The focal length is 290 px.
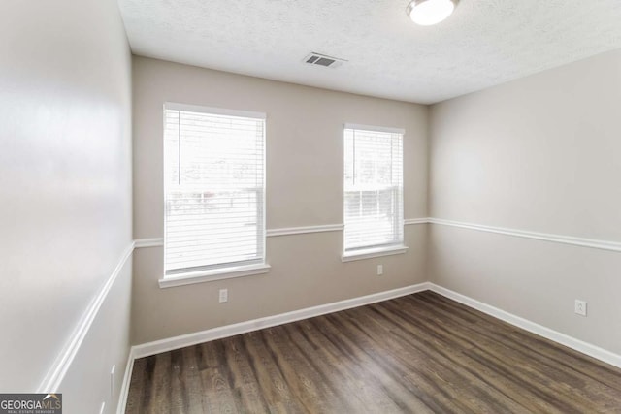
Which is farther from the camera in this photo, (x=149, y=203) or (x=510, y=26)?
(x=149, y=203)

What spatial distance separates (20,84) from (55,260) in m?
0.45

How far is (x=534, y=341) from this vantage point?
273cm

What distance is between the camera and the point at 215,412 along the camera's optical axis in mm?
1885

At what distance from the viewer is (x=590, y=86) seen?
2.47m

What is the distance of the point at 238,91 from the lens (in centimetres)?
280

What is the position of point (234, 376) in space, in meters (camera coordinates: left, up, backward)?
(0.59, -1.32, -2.23)

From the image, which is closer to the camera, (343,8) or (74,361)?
(74,361)

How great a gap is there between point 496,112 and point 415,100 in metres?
0.96

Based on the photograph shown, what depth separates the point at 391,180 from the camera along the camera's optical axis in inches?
150

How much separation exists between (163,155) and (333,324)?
93.3 inches

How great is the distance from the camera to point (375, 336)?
2.83 meters

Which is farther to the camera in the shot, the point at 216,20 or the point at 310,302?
the point at 310,302

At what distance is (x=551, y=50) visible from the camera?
2.36m

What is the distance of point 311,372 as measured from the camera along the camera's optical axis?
227cm

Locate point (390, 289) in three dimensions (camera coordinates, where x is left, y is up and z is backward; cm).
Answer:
(-106, -109, -379)

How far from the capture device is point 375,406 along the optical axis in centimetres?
194

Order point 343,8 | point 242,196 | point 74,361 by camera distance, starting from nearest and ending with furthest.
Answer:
point 74,361
point 343,8
point 242,196

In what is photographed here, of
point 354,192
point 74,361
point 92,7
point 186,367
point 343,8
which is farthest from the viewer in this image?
point 354,192

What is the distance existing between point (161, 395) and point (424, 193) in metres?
3.67

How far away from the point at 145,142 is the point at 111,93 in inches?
39.8

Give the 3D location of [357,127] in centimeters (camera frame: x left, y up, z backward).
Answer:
(-57, 96, -347)

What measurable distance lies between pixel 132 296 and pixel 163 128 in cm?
146
